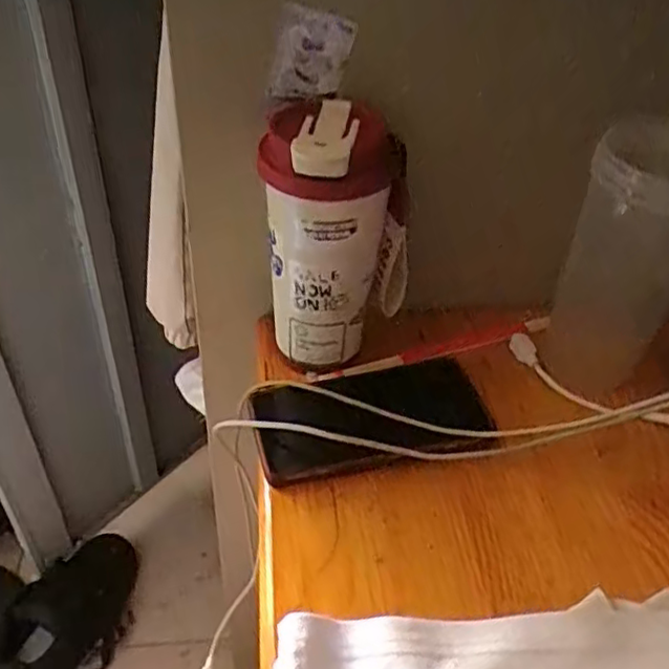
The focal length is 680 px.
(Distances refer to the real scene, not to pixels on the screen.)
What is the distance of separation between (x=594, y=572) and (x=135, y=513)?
3.814 feet

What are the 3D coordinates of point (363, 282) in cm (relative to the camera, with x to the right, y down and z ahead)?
(2.0, -3.6, 46.9)

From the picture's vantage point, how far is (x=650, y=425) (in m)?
0.49

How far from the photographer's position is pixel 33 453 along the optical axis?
100.1 centimetres

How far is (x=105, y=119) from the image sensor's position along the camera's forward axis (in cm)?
47.3

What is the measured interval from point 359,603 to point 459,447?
0.421 feet

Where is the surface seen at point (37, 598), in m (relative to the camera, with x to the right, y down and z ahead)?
(-0.489, 0.433, 1.119)

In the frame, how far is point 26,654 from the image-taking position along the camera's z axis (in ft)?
3.54

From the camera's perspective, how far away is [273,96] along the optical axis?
0.47 meters

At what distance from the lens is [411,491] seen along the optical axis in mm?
442

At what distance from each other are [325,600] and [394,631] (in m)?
0.05

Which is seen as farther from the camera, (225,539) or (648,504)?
(225,539)

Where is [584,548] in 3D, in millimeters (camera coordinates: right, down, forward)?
(157, 134, 426)

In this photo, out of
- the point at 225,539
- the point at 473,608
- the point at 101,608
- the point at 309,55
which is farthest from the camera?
the point at 225,539

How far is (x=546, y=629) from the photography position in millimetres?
373

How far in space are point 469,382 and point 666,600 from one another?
0.20 m

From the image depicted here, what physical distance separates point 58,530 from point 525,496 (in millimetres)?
918

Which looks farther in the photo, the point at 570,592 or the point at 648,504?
the point at 648,504

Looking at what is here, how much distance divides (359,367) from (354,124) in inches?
7.42

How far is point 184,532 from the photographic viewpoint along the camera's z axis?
4.397ft

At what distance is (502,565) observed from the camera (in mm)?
413

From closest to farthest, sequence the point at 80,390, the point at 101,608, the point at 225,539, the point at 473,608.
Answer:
the point at 473,608
the point at 80,390
the point at 101,608
the point at 225,539
